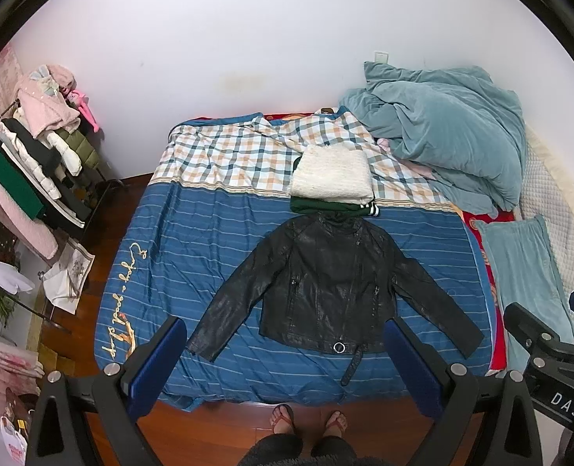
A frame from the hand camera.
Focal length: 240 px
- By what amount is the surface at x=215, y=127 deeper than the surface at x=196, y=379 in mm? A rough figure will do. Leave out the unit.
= 748
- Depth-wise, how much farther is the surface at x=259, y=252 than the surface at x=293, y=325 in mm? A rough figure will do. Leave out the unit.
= 150
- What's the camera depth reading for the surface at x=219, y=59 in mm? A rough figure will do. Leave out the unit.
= 1076
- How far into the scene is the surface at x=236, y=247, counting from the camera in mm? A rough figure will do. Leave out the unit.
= 847
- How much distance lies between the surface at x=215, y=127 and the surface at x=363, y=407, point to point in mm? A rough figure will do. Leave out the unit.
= 1732
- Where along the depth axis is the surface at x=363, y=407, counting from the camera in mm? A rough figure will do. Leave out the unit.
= 841
